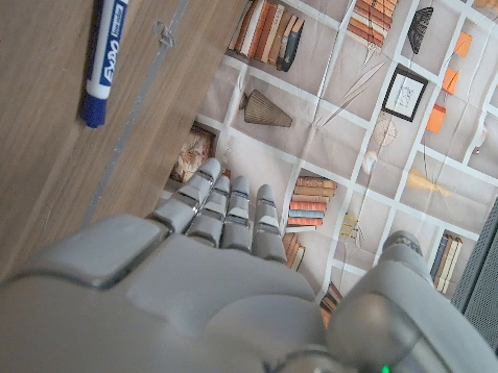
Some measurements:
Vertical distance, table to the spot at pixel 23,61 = 0.0 cm
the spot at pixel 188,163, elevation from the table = 2.5 cm
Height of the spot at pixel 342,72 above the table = 27.7 cm
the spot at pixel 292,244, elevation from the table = 33.9 cm
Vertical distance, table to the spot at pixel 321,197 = 36.4 cm
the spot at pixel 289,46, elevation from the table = 13.3 cm
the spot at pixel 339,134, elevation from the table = 33.9 cm
